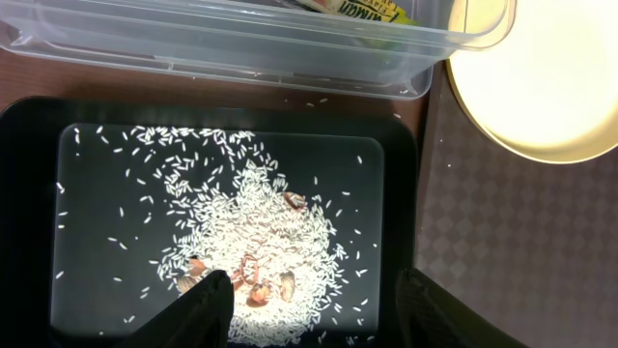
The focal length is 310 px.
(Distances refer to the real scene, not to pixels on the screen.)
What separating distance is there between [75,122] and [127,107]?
47mm

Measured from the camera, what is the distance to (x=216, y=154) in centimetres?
24.1

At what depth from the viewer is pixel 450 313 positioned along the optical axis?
65 mm

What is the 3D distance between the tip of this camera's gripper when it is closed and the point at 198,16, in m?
0.133

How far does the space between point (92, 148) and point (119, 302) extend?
0.117m

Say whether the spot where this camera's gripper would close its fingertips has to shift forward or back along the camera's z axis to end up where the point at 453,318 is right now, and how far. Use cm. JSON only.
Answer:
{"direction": "back", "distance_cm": 3.3}

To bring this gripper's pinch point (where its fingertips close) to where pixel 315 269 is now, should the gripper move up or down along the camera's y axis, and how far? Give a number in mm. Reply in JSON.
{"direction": "down", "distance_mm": 41}

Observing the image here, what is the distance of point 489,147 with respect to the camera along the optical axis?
0.264m

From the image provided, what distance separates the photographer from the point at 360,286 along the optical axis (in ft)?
0.827

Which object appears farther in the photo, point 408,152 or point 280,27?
point 408,152

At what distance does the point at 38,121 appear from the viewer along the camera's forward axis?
208mm

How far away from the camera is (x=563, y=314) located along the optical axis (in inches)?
10.58

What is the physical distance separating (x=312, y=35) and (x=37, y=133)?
7.90 inches

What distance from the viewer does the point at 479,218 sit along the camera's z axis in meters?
0.262

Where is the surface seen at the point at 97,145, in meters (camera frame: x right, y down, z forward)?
(-0.161, -0.022, 0.233)

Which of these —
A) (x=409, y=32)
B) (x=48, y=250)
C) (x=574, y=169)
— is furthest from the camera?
(x=574, y=169)

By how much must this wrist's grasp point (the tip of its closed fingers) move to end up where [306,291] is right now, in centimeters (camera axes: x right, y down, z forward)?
(-0.3, 5.8, 15.1)

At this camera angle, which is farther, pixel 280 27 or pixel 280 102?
pixel 280 102

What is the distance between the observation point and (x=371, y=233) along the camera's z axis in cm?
25.3

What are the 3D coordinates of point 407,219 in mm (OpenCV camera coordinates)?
(71, 34, 234)

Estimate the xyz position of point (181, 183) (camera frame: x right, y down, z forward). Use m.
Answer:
(-0.099, 0.006, 0.238)

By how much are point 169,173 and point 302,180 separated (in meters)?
0.102

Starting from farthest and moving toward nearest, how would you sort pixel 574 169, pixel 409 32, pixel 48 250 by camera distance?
1. pixel 574 169
2. pixel 48 250
3. pixel 409 32

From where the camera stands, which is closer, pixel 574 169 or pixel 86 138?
pixel 86 138

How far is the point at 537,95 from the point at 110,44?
342mm

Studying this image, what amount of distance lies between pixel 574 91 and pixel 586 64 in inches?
1.06

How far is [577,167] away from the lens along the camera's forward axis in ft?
0.894
